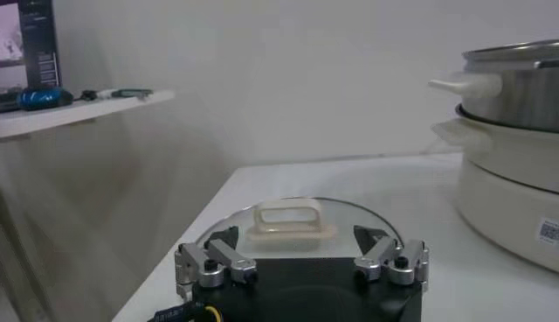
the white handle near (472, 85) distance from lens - 30 cm.
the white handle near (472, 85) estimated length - 8 cm.
